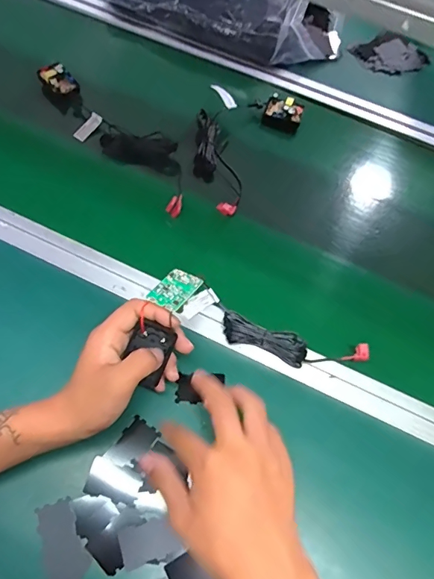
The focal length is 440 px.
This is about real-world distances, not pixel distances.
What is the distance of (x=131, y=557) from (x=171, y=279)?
0.26 metres

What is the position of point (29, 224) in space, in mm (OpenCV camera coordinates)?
(-240, -84, 557)

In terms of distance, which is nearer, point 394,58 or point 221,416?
point 221,416

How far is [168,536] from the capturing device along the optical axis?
0.40m

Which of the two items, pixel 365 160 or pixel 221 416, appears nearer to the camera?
pixel 221 416

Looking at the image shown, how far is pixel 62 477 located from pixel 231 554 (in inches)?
7.46

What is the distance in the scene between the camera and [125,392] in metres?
0.38

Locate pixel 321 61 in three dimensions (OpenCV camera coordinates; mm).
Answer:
(181, -397, 758)

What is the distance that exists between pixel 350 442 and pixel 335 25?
0.72 meters

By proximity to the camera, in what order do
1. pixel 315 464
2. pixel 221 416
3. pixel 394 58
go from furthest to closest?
1. pixel 394 58
2. pixel 315 464
3. pixel 221 416

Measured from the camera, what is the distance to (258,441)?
35.7cm

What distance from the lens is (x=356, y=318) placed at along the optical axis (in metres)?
0.58

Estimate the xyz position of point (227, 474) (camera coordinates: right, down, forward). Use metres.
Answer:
(0.008, 0.143, 0.335)

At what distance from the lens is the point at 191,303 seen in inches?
19.82

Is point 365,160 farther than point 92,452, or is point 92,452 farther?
point 365,160

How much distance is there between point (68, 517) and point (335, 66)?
2.552 feet

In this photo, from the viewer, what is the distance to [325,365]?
50.3cm

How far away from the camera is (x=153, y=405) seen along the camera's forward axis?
45.4 cm

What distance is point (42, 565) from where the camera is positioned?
38.7cm

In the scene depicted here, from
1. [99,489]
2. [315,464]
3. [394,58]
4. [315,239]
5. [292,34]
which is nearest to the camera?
[99,489]

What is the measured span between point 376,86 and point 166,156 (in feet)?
1.35

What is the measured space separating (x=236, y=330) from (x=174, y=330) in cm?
10.1

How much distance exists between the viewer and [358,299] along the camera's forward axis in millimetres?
580
